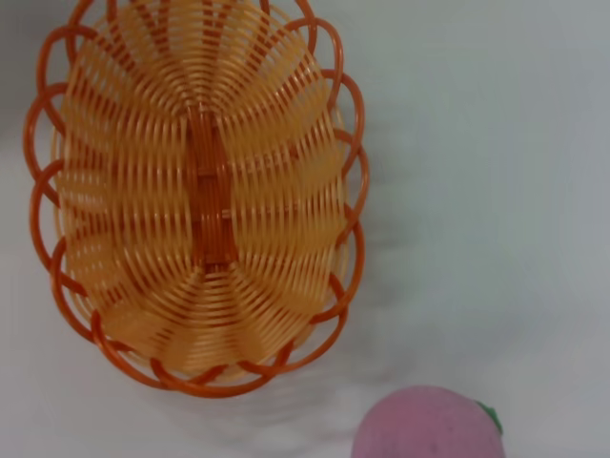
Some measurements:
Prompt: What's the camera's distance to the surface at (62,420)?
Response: Around 219 mm.

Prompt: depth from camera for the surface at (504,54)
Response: Around 305 mm.

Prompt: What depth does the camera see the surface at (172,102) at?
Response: Around 258 mm.

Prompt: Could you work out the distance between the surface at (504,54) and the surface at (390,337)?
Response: Around 164 mm.

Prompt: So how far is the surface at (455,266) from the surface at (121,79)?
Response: Around 168 mm.

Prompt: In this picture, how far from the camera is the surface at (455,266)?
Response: Around 263 mm.

